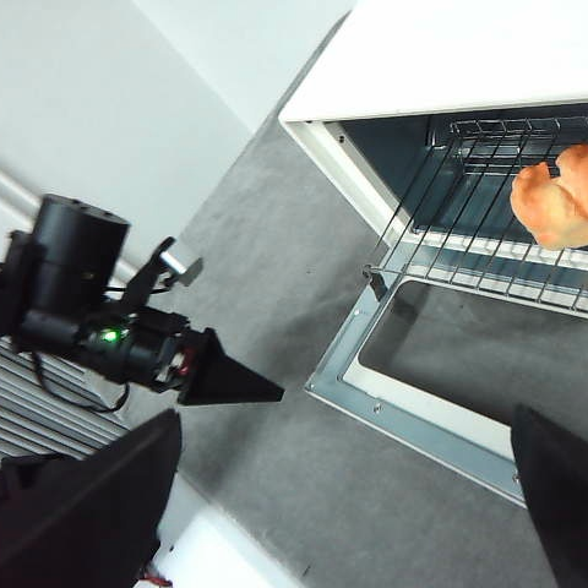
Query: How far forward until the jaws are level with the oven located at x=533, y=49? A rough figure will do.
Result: Approximately 8 inches
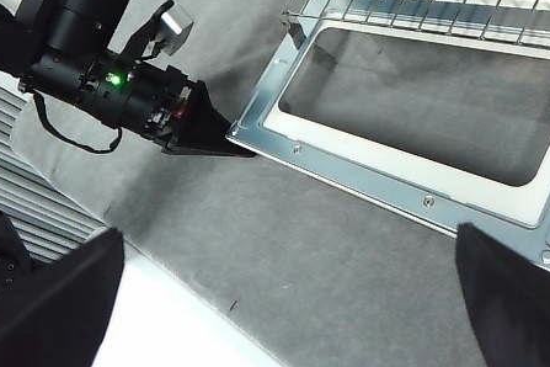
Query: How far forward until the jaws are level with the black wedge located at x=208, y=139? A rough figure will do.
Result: Approximately 14 inches
